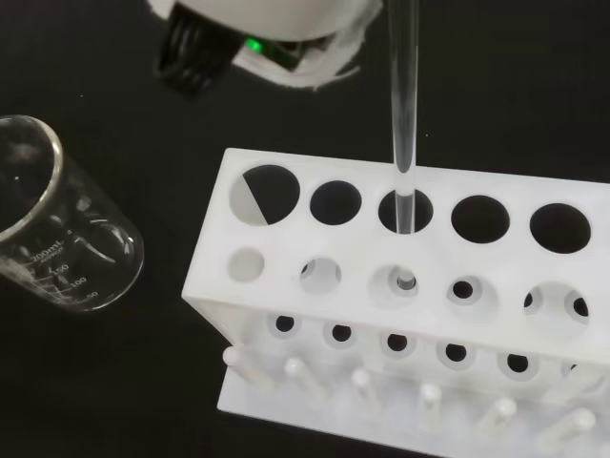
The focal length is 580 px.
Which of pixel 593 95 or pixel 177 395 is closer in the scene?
pixel 177 395

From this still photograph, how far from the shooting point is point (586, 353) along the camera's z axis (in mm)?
197

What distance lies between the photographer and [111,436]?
0.299m

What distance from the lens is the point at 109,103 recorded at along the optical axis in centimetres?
39.5

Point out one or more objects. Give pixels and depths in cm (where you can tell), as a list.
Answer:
- white test tube rack [381,286]: 22.8 cm
- clear glass beaker [58,229]
- clear glass rod [404,123]

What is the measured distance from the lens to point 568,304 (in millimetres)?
286

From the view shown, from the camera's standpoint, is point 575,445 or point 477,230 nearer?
point 575,445

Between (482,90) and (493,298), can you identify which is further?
(482,90)

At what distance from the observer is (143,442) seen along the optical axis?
0.295 m

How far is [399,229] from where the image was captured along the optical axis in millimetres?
234

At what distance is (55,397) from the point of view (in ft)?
1.024

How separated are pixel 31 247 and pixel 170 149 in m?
0.131

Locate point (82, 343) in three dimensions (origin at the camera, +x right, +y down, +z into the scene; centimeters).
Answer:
(-12.4, 6.3, 32.3)

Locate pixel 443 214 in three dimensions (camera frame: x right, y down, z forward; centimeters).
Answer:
(5.3, -0.6, 22.7)

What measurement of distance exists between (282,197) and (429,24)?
0.505 feet

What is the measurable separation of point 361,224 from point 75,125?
248 millimetres

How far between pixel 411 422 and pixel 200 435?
104 mm

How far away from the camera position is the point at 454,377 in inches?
10.98
